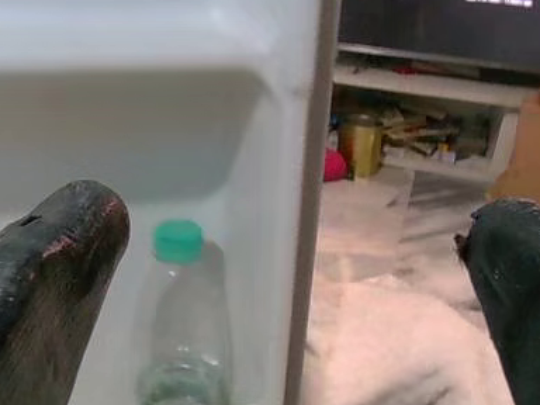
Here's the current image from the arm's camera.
Need depth of the bottle at pixel (177, 352) from the camera. roughly 379 mm
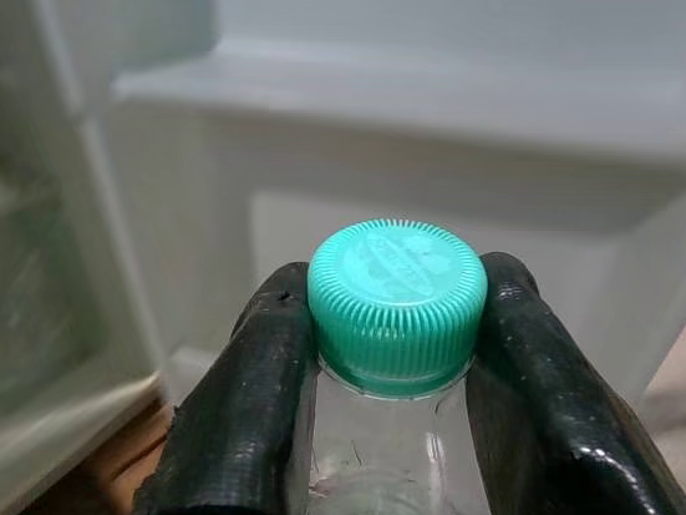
Need depth of the surface at (527, 390) from the camera. roughly 64 mm
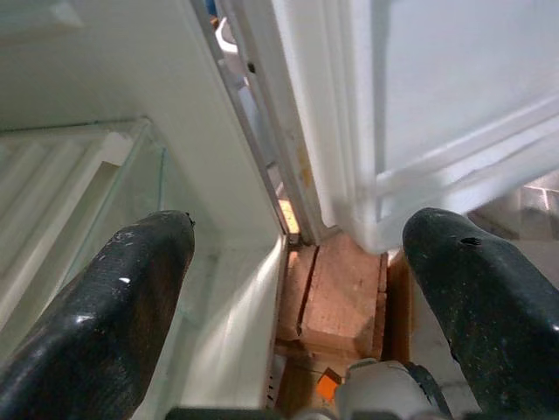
Need depth of the surface at (343, 206) from the camera. roughly 359 mm
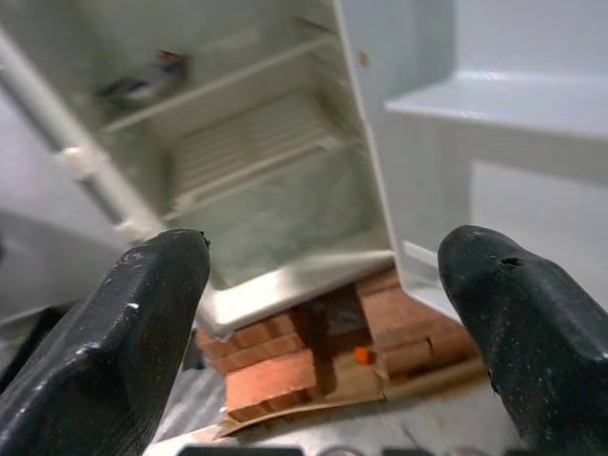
Need depth of the surface at (168, 291) from the camera. roughly 72 mm
